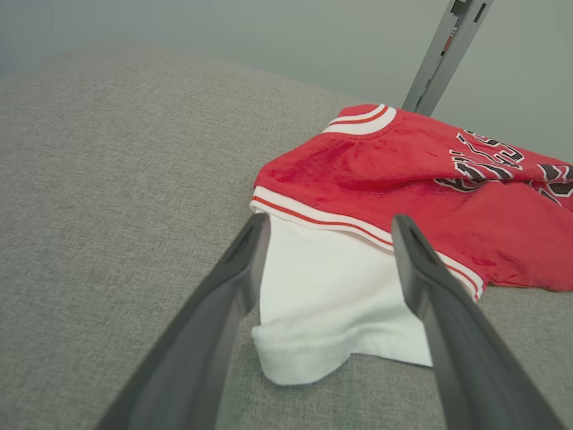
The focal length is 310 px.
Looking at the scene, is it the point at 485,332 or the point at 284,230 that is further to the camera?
the point at 284,230

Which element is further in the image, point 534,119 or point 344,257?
point 534,119

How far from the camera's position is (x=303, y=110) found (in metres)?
0.325

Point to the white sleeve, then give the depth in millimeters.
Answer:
(328, 292), 171 millimeters

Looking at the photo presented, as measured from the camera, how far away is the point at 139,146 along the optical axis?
0.240 meters

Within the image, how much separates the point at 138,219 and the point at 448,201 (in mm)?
218

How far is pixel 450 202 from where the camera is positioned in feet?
0.735

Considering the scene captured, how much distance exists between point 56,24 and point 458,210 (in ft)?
2.828

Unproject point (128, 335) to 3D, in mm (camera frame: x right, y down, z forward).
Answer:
(-74, 57, 152)

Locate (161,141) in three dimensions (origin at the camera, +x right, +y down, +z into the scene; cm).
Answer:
(-9.6, -5.8, 24.8)

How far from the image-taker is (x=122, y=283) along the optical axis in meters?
0.167

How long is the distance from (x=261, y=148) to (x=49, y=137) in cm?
15.4

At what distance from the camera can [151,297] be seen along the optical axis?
16.5cm

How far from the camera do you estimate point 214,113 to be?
288mm

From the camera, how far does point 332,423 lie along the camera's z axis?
14.1 centimetres

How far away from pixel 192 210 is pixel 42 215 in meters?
0.083

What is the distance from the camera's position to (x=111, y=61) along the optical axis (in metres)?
0.341

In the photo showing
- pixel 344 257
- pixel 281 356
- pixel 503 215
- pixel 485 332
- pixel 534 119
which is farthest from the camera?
pixel 534 119
